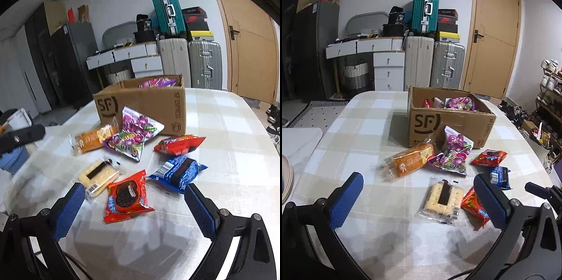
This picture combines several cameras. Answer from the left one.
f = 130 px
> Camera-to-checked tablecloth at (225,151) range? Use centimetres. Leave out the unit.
21.3
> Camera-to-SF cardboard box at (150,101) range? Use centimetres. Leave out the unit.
23.9
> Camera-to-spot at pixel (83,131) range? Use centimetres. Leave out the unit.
35.1
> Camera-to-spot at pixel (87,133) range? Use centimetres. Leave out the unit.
27.1
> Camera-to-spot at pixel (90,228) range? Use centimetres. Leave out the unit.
14.4
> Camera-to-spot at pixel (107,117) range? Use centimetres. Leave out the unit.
29.8
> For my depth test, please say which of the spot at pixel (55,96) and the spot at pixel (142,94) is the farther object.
spot at pixel (55,96)
